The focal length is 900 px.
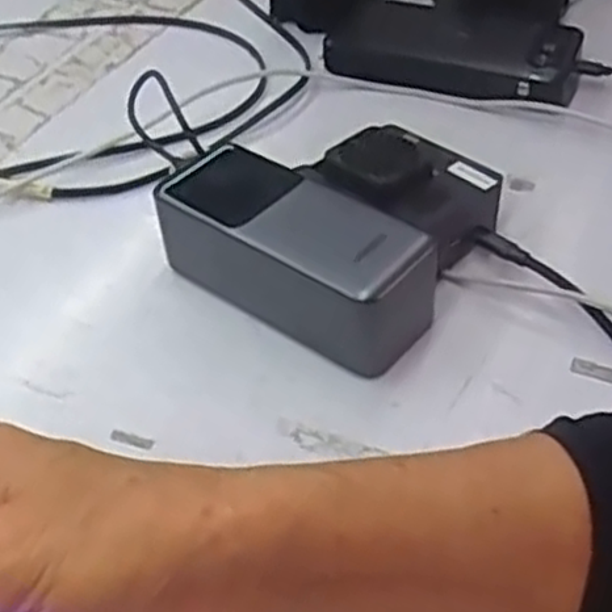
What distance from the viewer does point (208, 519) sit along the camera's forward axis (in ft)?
0.794

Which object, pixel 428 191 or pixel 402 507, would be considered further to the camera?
pixel 428 191

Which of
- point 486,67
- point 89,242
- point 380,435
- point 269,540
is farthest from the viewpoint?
point 486,67

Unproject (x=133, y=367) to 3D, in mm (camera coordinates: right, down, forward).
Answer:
(-76, 27, 405)

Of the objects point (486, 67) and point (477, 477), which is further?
point (486, 67)

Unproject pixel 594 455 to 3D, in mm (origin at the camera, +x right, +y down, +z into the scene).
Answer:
(101, 52, 309)

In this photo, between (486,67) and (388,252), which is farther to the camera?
(486,67)

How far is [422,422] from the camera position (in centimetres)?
37.4

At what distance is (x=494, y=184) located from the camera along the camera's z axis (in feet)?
1.425

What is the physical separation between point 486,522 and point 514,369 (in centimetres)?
13.7

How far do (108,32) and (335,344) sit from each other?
359 millimetres

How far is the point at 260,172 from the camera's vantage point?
0.426m

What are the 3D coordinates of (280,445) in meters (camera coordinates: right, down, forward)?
(-0.010, 0.057, 0.372)

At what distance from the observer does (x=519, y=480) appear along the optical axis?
276mm

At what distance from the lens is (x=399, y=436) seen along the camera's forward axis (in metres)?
0.369

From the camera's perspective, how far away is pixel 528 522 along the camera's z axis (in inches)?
10.58

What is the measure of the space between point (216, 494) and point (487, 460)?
0.091 metres

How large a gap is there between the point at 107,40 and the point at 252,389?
348 millimetres

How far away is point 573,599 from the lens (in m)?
0.280

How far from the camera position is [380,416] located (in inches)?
14.79

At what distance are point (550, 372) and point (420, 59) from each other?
24.7 centimetres

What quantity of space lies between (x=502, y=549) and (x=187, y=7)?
1.682 ft

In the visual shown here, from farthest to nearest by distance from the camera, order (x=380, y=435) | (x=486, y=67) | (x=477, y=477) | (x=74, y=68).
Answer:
(x=74, y=68)
(x=486, y=67)
(x=380, y=435)
(x=477, y=477)
